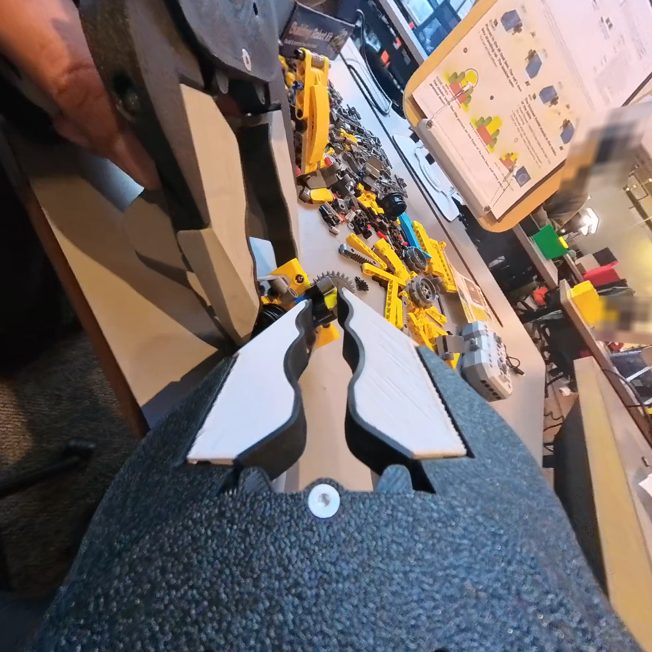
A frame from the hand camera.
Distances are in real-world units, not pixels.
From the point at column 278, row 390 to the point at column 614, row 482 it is 43.2 centimeters.
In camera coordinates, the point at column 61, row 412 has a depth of 57.0 centimeters.
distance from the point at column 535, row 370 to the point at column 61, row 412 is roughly 98.5 centimeters
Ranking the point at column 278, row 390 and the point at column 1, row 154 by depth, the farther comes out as the point at column 1, row 154.
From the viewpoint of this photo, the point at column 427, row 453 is 6.4 centimeters away.
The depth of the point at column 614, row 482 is 30.5 centimeters.
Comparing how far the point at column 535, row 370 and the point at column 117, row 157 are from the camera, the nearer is the point at column 117, row 157.
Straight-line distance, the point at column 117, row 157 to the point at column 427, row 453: 13.8 centimeters.
